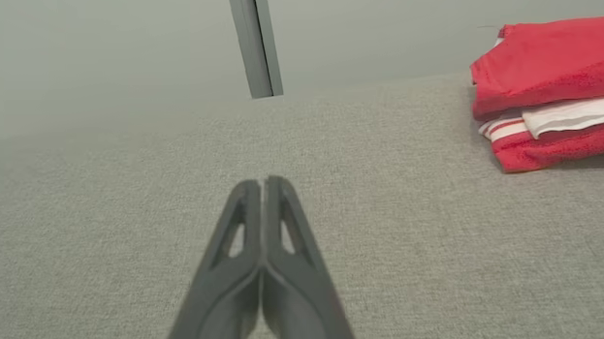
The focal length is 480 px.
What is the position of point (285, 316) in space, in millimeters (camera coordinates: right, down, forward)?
(-3, 22, 74)

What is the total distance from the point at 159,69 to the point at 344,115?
494mm

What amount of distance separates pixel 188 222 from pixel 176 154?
10.8 cm

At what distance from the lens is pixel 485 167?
0.31m

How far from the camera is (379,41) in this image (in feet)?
2.43

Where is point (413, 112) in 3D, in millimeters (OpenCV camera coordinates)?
(88, -46, 398)

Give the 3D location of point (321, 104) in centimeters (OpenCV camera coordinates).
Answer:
(1.6, -6.1, 44.5)

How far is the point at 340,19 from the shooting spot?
727 millimetres

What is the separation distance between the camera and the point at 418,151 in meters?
0.34

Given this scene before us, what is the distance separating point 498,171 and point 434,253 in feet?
0.28

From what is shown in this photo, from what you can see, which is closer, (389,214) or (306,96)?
(389,214)

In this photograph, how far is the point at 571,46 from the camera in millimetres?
344

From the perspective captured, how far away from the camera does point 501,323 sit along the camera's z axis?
0.22 metres

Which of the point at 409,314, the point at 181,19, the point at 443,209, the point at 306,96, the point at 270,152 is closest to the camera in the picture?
the point at 409,314

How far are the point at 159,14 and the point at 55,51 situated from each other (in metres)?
0.21

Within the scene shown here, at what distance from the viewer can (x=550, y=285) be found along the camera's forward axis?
228 mm

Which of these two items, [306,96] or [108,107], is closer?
[306,96]

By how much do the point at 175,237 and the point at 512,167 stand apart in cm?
20.7

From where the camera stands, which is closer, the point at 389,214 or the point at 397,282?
the point at 397,282

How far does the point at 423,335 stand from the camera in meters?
0.21

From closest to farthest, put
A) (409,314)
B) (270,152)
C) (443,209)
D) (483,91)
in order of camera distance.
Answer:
(409,314)
(443,209)
(483,91)
(270,152)

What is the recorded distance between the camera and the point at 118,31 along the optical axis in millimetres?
767

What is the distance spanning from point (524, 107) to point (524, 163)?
4.5 centimetres
